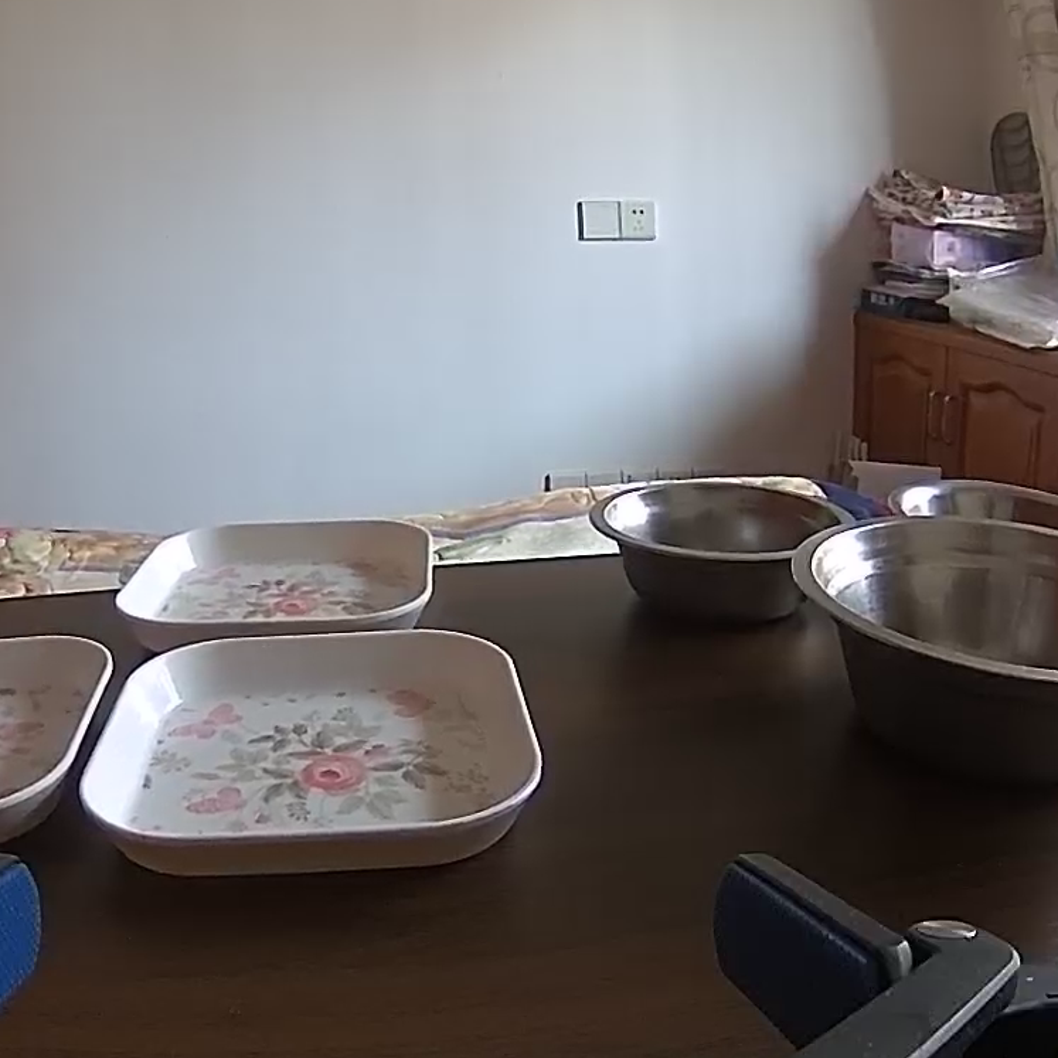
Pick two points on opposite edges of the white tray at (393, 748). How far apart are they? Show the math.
Actual span ~ 15.0 cm
Edges: (88, 762), (537, 744)
Apparent span = sqrt((537 - 88)**2 + (762 - 744)**2) = 449 px
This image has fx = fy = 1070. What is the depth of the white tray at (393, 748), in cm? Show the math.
Distance from the camera = focal length * actual span / apparent span = 1070 * 15.0 / 449 = 35.7 cm
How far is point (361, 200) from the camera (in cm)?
200.7
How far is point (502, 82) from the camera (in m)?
1.939
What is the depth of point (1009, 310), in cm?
160.9
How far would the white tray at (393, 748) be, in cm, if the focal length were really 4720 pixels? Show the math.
Distance from the camera = focal length * actual span / apparent span = 4720 * 15.0 / 449 = 157.7 cm
